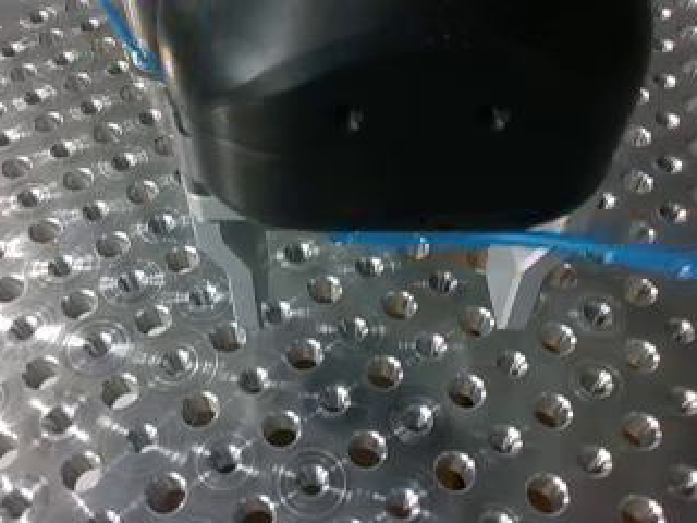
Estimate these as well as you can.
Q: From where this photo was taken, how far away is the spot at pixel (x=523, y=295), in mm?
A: around 150 millimeters
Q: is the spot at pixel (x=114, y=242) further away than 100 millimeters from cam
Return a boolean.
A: true
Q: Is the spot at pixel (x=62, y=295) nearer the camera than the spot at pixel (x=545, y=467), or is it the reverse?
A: the spot at pixel (x=545, y=467)
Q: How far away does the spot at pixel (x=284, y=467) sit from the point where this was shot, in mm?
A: around 147 millimeters
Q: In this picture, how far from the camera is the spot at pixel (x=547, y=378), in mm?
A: around 162 millimeters
